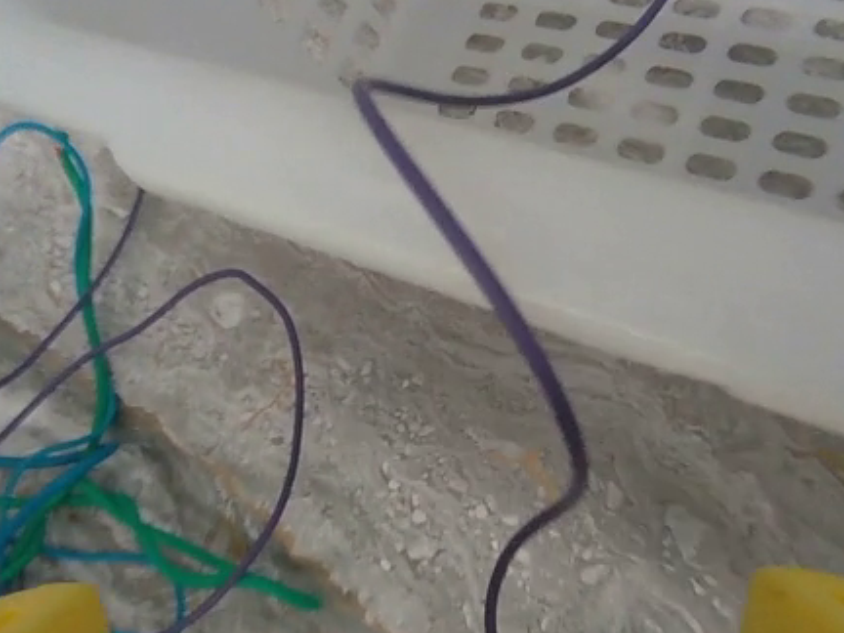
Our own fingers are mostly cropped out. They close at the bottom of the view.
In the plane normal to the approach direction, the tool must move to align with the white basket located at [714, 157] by 7 cm to the right and 3 cm up.
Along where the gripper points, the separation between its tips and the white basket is 10 cm.
